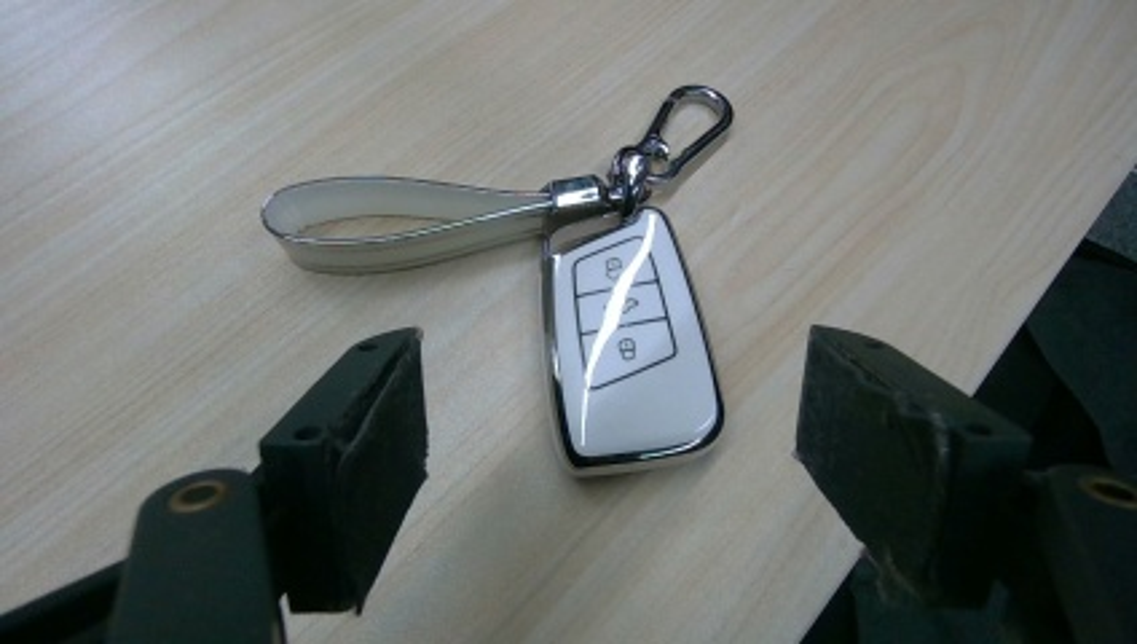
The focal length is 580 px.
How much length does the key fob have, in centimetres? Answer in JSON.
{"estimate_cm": 5.7}
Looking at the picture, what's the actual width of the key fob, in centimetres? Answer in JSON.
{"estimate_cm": 3.7}
